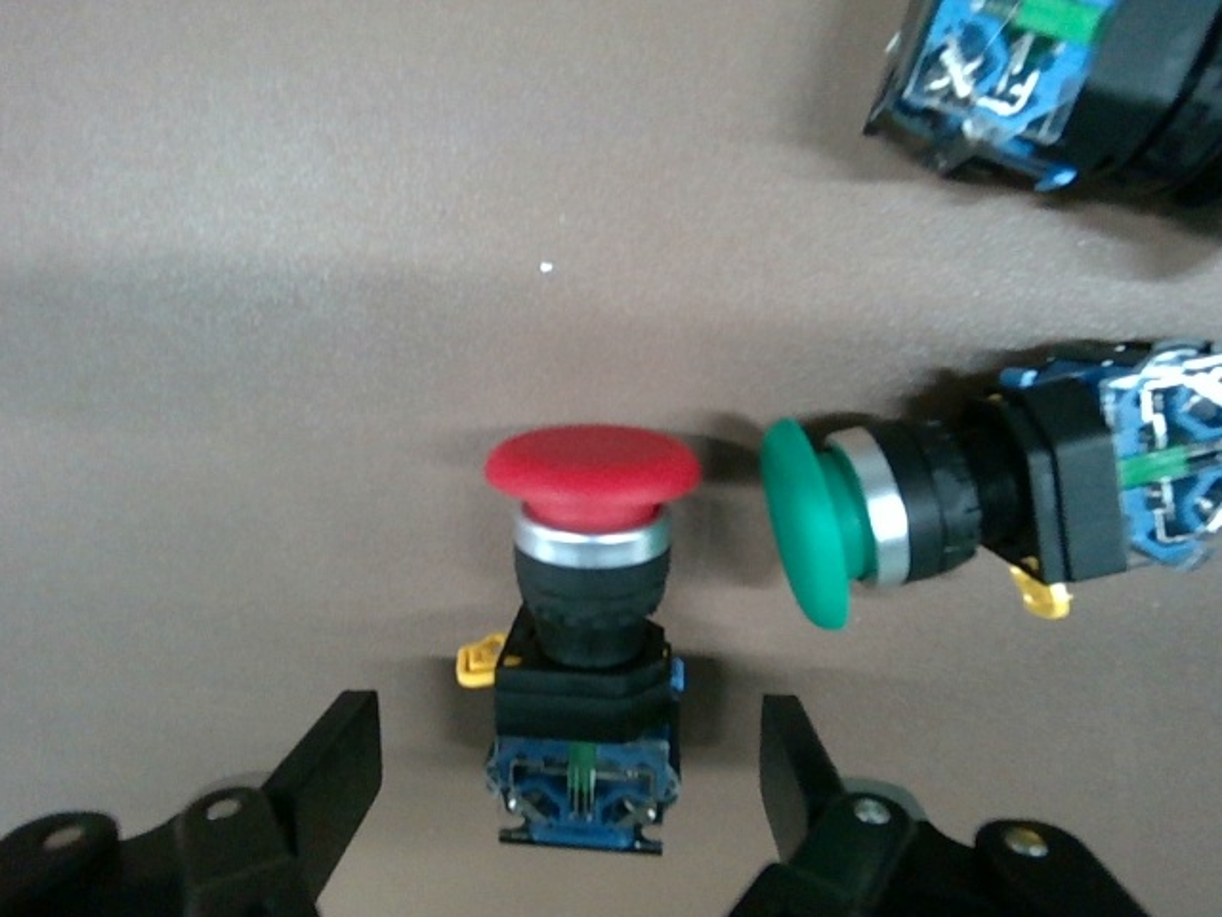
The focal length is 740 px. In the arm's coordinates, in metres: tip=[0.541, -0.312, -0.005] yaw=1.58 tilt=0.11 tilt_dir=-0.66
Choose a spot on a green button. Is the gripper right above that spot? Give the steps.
Green button: at (938, 520)
Going straight down, the gripper lands at: (570, 746)
Gap right in the image ≈ 0.067 m
Gap up in the image ≈ 0.059 m
Image right, in the arm's axes = (cos(yaw), sin(yaw)) = (cos(1.58), sin(1.58)) = (-0.009, 1.000)
Image up, in the arm's axes = (-sin(yaw), cos(yaw)) = (-1.000, -0.009)
Move = gap right * image right + gap up * image up = 0.067 * (-0.009, 1.000) + 0.059 * (-1.000, -0.009) = (-0.060, 0.066) m
Target = tip + move = (0.541, -0.312) + (-0.060, 0.066) = (0.481, -0.246) m
Length of the move = sqrt((-0.060)^2 + 0.066^2) = 0.089 m
Lined up (within 0.02 m)? 0.089 >= 0.02, so no
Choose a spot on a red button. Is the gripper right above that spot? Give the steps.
Red button: at (585, 639)
Going straight down, the gripper lands at: (570, 746)
Gap right in the image ≈ 0.007 m
Gap up in the image ≈ 0.036 m
Image right, in the arm's axes = (cos(yaw), sin(yaw)) = (cos(1.58), sin(1.58)) = (-0.009, 1.000)
Image up, in the arm's axes = (-sin(yaw), cos(yaw)) = (-1.000, -0.009)
Move = gap right * image right + gap up * image up = 0.007 * (-0.009, 1.000) + 0.036 * (-1.000, -0.009) = (-0.036, 0.007) m
Target = tip + move = (0.541, -0.312) + (-0.036, 0.007) = (0.505, -0.305) m
Length of the move = sqrt((-0.036)^2 + 0.007^2) = 0.037 m
Lined up (within 0.02 m)? 0.037 >= 0.02, so no
